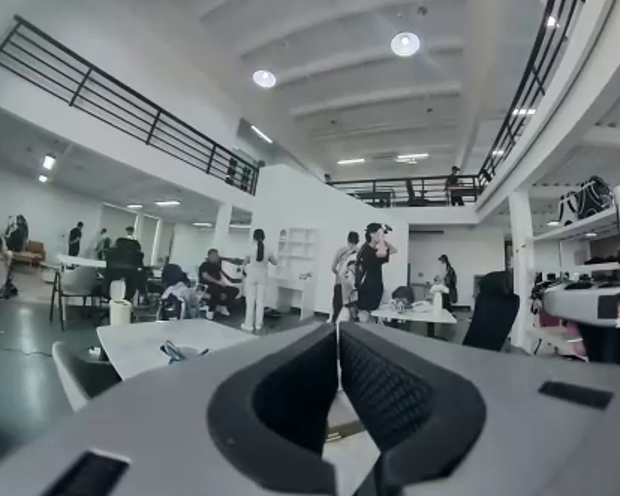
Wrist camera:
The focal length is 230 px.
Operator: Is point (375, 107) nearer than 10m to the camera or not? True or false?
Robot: True
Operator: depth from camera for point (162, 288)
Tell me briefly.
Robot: The camera is 3.49m from point (162, 288).
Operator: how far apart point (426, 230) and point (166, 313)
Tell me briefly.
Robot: Just about 5.76m.
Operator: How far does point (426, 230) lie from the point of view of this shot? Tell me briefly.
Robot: 5.50m from the camera.
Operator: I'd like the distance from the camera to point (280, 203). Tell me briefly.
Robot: Point (280, 203) sits about 5.34m away.
